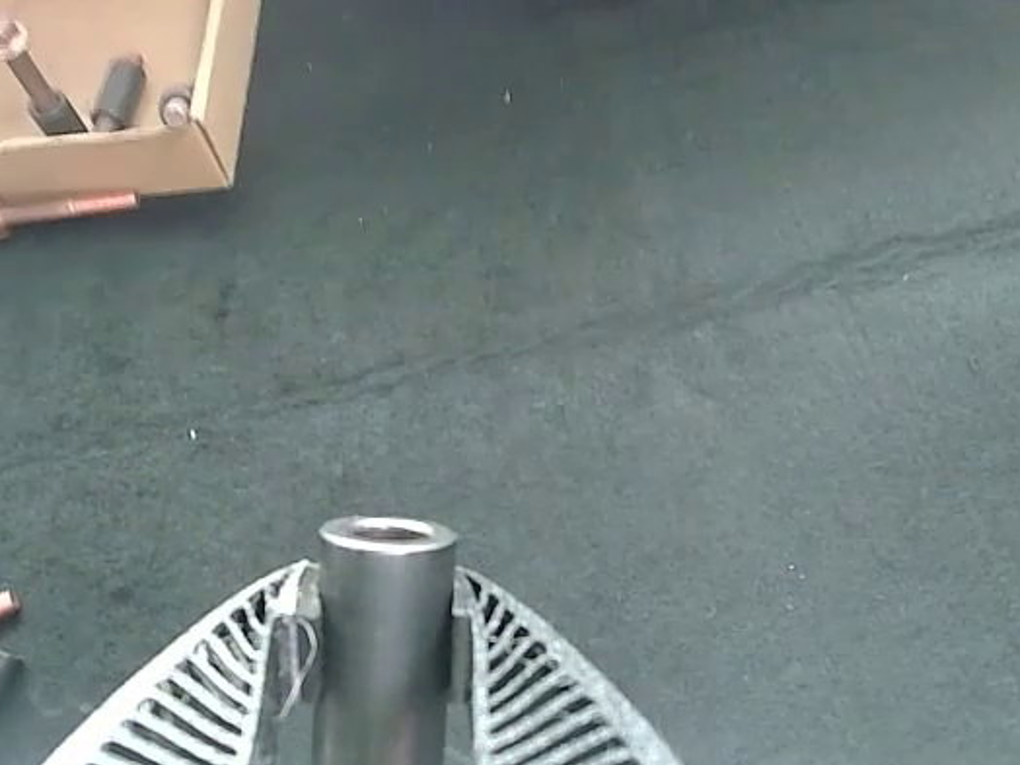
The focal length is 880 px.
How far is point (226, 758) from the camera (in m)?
0.10
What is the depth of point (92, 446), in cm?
35.0
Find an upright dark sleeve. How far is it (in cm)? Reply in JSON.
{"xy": [388, 653], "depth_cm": 12.3}
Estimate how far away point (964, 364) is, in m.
0.30
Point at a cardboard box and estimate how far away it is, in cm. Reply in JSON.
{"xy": [220, 117], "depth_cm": 38.2}
